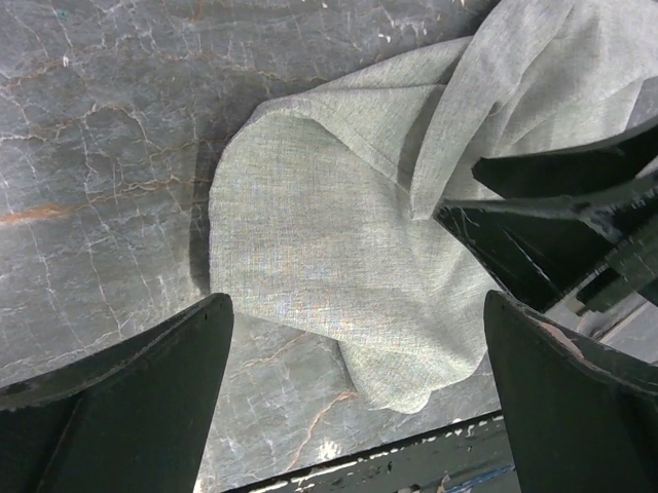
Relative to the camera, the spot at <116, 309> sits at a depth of 8.8 inches.
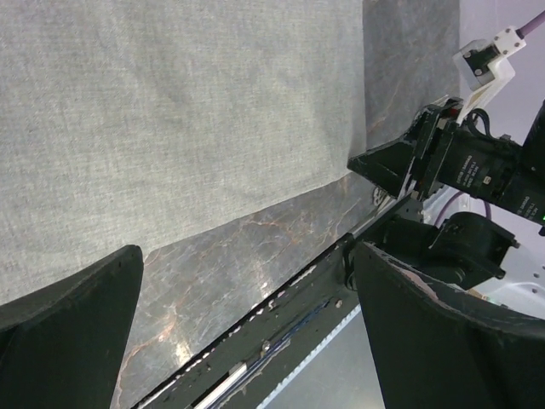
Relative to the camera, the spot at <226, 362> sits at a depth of 15.1 inches.
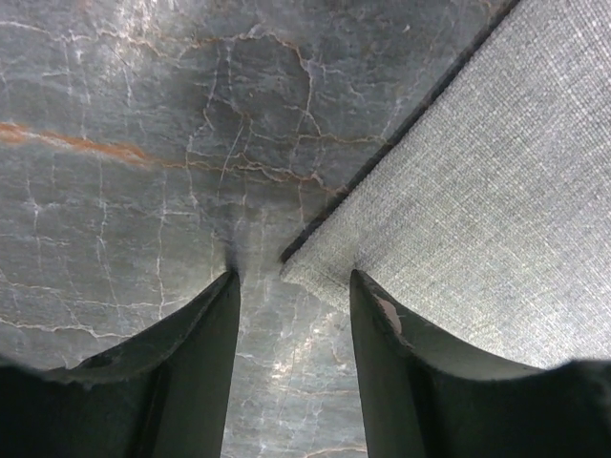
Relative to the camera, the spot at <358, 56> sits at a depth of 4.1 inches.
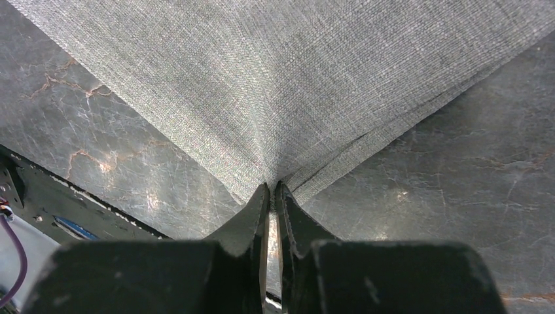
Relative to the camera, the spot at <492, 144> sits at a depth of 4.4 inches.
